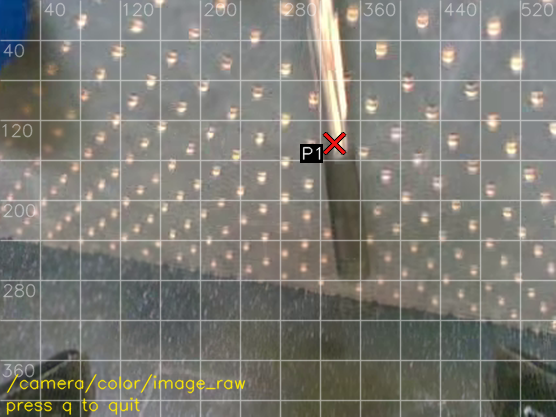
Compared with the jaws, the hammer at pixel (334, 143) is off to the right.
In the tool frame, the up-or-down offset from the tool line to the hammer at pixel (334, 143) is 1.2 centimeters up.
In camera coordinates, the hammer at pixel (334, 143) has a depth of 20.2 centimeters.
